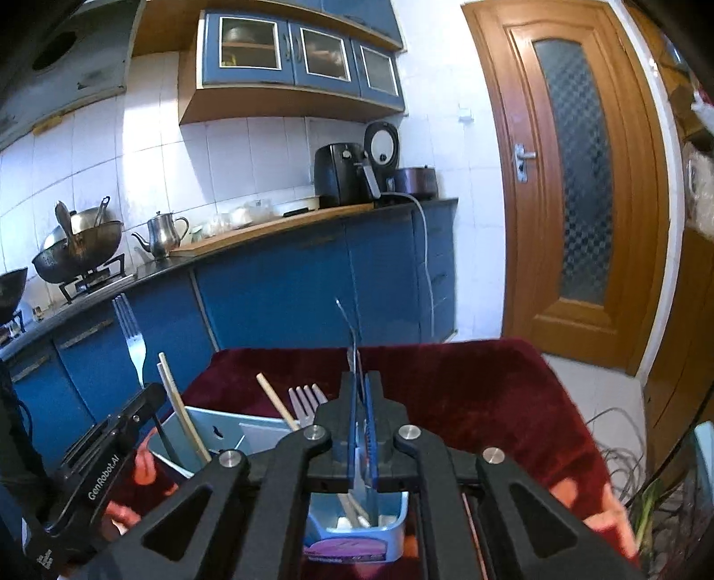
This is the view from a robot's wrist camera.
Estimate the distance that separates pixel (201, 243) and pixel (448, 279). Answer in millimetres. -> The real-world distance between pixel (201, 243) and pixel (448, 279) is approximately 1186 millimetres.
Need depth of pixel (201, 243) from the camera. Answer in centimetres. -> In camera coordinates, pixel (201, 243) has a depth of 57 centimetres.
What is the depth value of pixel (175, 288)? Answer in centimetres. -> The estimated depth of pixel (175, 288) from the camera is 49 centimetres.
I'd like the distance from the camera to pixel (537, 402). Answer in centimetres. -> In this image, the depth of pixel (537, 402) is roughly 27 centimetres.
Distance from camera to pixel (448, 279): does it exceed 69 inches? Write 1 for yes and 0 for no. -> 0
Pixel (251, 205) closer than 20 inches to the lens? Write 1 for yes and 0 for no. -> 0
